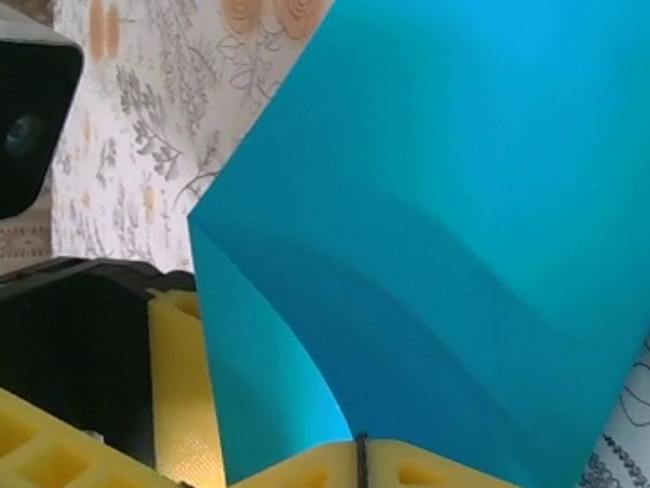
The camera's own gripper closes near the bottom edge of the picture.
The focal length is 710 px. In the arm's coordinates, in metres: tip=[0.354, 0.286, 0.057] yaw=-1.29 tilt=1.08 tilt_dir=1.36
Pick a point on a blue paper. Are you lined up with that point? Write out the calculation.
Blue paper: at (440, 242)
Going straight down, the gripper lands at: (531, 431)
Gap right in the image ≈ -0.019 m
Gap up in the image ≈ 0.028 m
Image right, in the arm's axes = (cos(yaw), sin(yaw)) = (cos(-1.29), sin(-1.29)) = (0.277, -0.961)
Image up, in the arm's axes = (-sin(yaw), cos(yaw)) = (0.961, 0.277)
Move = gap right × image right + gap up × image up = -0.019 × (0.277, -0.961) + 0.028 × (0.961, 0.277) = (0.022, 0.026) m
Target = tip + move = (0.354, 0.286) + (0.022, 0.026) = (0.376, 0.312) m
Length of the move = √(0.022² + 0.026²) = 0.034 m
Lined up (within 0.02 m)? 0.034 ≥ 0.02, so no
